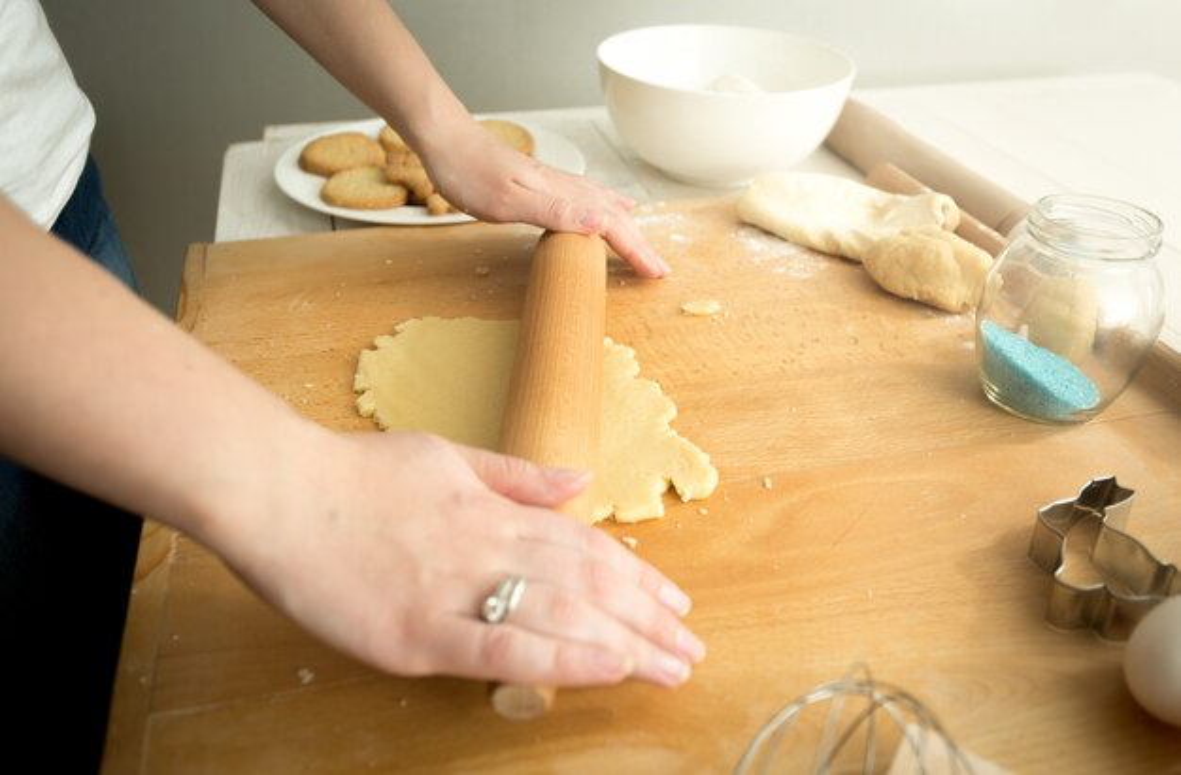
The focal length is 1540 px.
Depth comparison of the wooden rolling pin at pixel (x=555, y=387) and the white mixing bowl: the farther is the white mixing bowl.
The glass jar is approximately 9.5 cm in width.
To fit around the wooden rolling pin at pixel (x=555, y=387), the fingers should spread 4.8 cm.
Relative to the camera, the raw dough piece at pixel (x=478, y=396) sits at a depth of 84.7 cm.
